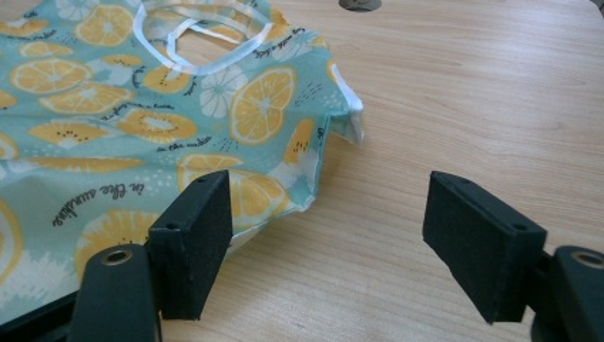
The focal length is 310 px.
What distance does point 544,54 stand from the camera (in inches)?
11.00

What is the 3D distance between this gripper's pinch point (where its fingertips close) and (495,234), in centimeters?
5.6

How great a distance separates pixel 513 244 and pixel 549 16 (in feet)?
1.25

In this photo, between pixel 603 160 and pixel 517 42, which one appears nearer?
pixel 603 160

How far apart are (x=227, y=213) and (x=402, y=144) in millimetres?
155

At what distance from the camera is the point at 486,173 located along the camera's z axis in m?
0.20

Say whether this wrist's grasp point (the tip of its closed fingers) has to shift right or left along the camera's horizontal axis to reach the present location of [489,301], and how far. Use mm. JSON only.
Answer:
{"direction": "right", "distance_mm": 35}

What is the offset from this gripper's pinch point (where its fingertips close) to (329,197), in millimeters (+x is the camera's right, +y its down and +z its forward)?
(9, 10, 78)

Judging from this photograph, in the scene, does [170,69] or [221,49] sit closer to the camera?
[170,69]

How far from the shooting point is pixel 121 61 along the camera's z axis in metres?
0.26

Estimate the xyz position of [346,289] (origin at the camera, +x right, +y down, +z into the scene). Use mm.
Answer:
(23, 60, 155)

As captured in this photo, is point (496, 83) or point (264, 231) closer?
point (264, 231)

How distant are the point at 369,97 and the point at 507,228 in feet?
0.64

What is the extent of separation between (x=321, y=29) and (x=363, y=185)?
199mm

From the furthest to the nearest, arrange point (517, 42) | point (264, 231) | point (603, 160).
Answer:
point (517, 42) → point (603, 160) → point (264, 231)

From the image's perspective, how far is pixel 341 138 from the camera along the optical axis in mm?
221

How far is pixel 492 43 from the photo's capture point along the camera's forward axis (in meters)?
0.29

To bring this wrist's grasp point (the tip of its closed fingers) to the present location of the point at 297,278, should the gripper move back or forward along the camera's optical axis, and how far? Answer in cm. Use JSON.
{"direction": "forward", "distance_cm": 4.7}

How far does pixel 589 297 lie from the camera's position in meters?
0.05

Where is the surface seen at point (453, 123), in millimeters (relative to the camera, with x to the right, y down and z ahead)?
(112, -35, 227)

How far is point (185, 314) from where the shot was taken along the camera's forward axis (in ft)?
0.23

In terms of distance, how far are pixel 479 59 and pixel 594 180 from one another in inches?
5.46

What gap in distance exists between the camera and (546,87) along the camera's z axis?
250mm

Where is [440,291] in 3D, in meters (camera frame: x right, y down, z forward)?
(0.069, 0.060, 0.153)

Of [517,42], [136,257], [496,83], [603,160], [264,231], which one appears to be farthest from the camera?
[517,42]

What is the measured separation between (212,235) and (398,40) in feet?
0.94

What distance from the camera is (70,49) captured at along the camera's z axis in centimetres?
26.2
